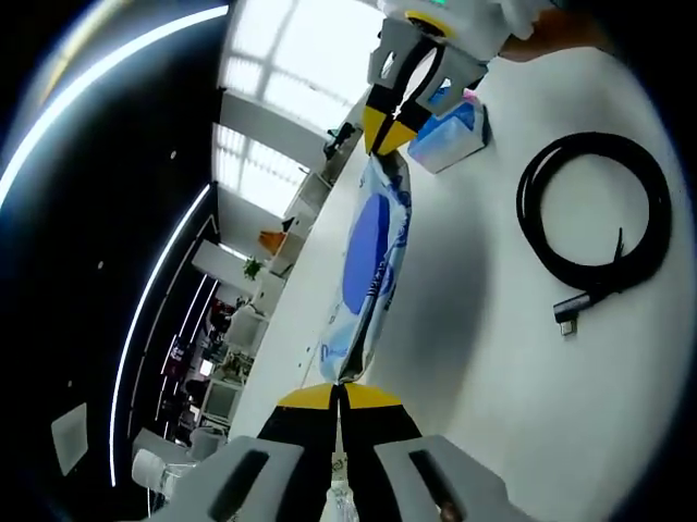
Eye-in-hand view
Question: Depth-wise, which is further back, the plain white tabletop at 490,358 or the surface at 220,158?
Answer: the surface at 220,158

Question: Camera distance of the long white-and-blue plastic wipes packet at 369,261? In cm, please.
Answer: approx. 16.0 cm

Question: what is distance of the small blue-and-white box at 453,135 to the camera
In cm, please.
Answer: approx. 21.5 cm

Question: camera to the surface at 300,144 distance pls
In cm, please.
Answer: approx. 279.3 cm

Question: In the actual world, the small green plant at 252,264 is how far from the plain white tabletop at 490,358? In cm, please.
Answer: approx. 384.9 cm

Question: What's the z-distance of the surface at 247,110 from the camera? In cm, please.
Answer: approx. 240.5 cm

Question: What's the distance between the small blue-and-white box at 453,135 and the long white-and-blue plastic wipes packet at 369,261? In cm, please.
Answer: approx. 20.4 cm

